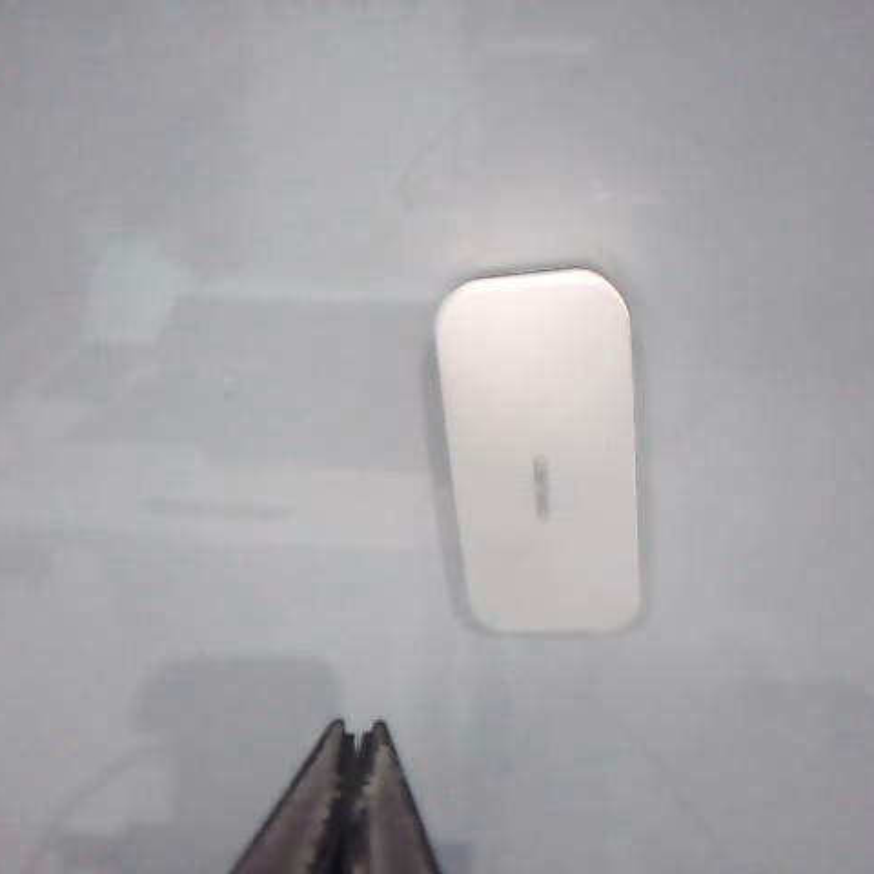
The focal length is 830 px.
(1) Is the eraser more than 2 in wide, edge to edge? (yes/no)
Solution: yes
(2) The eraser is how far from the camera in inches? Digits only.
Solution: 11.4
